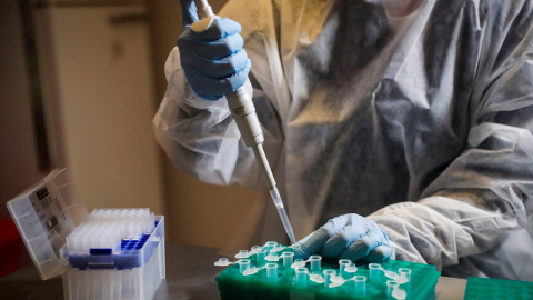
[INFO] the blue latex glove at pixel (347, 240) depth (meters): 0.867
[INFO] the clear plastic pipette tip at pixel (282, 213)–the blue latex glove at pixel (347, 240) distance (meters): 0.108
[INFO] range to the clear plastic pipette tip at pixel (282, 213) (meters): 0.951
[INFO] the surface at (525, 61) camera distance (meters): 0.983
